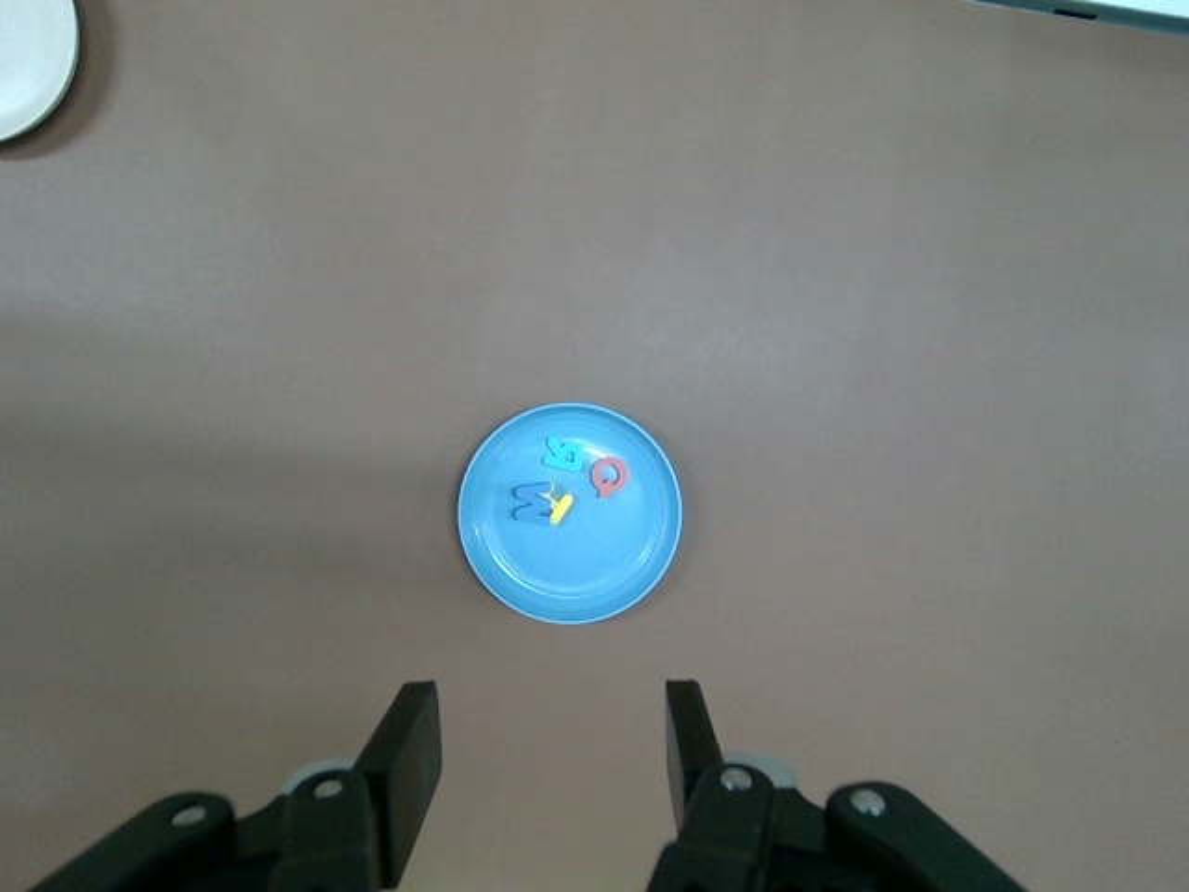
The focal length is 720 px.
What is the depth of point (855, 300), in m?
0.648
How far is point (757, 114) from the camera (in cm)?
63.2
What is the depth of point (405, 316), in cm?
64.0
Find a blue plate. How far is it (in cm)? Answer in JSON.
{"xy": [571, 497], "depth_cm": 65.1}
